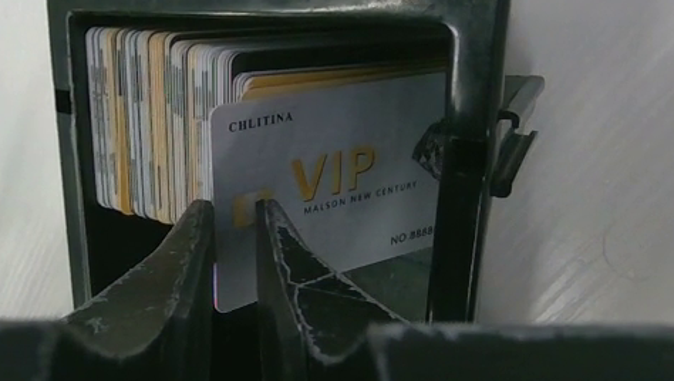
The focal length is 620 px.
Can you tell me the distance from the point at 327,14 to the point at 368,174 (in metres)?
0.042

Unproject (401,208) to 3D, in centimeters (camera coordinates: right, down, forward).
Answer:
(1.6, 0.4, 16.8)

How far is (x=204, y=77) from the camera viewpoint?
146 millimetres

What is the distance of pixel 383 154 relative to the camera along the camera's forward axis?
0.161 m

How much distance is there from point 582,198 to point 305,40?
0.099m

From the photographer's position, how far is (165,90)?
15.3cm

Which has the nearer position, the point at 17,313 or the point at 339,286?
the point at 339,286

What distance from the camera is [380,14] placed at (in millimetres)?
141

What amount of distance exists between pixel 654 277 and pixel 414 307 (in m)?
0.074

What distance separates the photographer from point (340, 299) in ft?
0.291

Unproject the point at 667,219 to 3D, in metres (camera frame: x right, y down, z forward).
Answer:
(0.092, 0.007, 0.191)

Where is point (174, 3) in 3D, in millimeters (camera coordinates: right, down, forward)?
(-40, -47, 146)

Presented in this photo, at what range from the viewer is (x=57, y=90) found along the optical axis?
166 millimetres

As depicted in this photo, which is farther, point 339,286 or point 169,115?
point 169,115

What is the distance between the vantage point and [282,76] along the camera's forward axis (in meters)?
0.145

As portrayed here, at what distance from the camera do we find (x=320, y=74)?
151mm

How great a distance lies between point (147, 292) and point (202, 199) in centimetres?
6.1

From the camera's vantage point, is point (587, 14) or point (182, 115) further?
point (587, 14)

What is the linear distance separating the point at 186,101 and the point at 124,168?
0.032 meters

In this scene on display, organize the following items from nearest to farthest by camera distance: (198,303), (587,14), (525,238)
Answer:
(198,303)
(587,14)
(525,238)

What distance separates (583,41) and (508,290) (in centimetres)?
8.2

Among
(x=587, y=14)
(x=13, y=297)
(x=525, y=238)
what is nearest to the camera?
(x=587, y=14)

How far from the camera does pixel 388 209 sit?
16.7 cm
